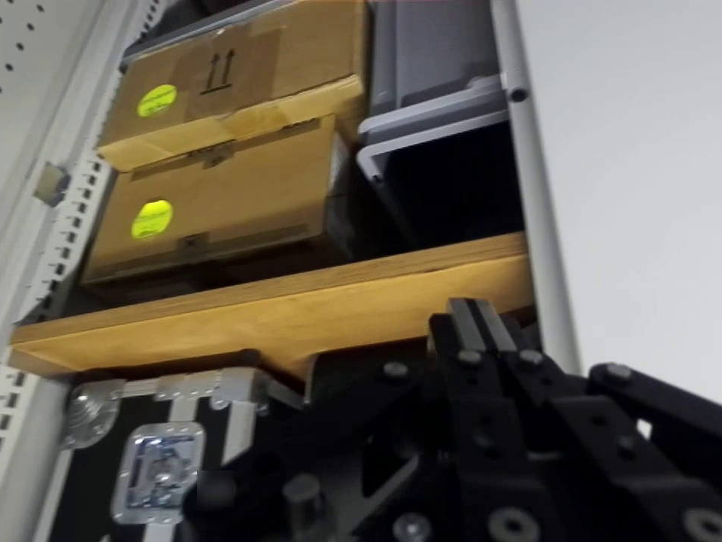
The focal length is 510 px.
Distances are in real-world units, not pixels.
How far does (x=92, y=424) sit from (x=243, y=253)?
0.912ft

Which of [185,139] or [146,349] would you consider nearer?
[146,349]

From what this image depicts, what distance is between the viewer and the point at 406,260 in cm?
47.7

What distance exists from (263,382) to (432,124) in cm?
36.0

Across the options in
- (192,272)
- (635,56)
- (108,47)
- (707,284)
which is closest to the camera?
(707,284)

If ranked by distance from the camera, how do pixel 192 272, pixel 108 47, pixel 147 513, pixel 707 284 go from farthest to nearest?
1. pixel 108 47
2. pixel 192 272
3. pixel 147 513
4. pixel 707 284

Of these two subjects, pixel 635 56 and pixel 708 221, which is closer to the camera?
pixel 708 221

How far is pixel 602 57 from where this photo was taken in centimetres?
44.8

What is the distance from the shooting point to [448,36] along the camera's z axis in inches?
24.43

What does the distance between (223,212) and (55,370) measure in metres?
0.293

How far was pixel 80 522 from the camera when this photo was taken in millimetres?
576

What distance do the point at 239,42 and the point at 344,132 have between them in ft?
0.801

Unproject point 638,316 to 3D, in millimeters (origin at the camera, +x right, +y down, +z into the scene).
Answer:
(184, 30, 337)

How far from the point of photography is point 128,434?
60.8cm

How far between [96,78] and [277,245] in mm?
477

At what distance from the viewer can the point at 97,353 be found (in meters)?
0.631

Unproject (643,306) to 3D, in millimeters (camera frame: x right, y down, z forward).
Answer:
(188, 24, 340)

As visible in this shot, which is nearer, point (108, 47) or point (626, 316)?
point (626, 316)

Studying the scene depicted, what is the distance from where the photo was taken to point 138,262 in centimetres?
70.0

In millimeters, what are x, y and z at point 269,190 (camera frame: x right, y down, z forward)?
(-119, -106, 673)

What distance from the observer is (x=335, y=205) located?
2.097 ft

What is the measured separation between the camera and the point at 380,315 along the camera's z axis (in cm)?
54.0

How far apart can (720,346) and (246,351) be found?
18.82 inches
